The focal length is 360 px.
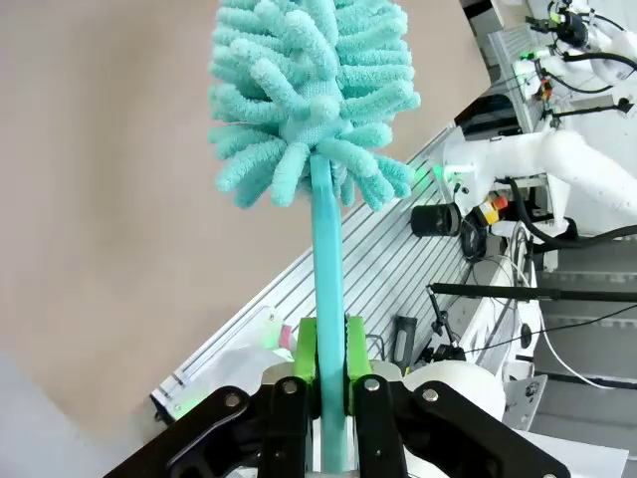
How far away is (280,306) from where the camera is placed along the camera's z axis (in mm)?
616

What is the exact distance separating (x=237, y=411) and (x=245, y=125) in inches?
3.83

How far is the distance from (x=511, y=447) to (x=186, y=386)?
519 millimetres

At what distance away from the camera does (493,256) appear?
1.106 meters

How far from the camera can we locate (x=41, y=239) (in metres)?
0.264

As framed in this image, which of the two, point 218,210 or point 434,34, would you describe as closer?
point 218,210

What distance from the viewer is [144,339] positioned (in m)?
0.333

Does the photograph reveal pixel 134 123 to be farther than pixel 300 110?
Yes

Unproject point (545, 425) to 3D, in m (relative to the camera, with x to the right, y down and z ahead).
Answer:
(1.647, 1.321, 2.029)

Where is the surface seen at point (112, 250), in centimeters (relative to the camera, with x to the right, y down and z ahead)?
(-20.2, 0.6, 31.3)

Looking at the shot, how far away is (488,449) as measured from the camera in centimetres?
7.6

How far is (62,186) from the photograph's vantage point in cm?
27.7

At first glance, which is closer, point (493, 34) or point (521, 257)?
point (521, 257)

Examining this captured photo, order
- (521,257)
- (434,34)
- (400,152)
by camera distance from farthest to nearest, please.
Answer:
(521,257)
(434,34)
(400,152)

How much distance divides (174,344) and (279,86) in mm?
326

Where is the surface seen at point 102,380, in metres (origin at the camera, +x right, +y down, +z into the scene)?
(-0.219, 0.138, 0.300)

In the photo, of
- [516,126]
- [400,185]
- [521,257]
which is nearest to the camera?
[400,185]

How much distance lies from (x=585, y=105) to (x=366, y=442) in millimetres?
2897

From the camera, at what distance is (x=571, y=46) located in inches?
27.56

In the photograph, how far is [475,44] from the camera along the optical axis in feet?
2.847

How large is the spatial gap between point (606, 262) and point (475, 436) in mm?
4433

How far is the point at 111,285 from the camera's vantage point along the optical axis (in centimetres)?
31.2

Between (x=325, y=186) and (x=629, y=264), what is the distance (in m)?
4.433
